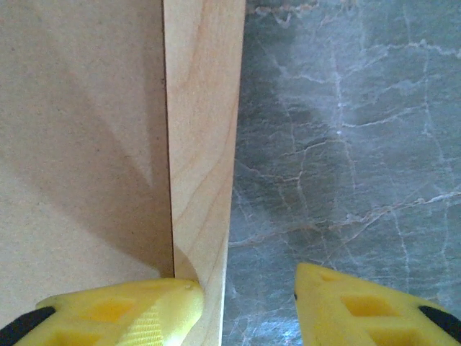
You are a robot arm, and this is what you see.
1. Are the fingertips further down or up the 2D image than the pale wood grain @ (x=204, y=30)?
Down
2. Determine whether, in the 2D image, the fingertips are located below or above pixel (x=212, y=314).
Above
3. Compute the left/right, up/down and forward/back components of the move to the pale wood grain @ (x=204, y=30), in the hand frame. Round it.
Left: 0.01 metres; up: 0.07 metres; back: 0.01 metres
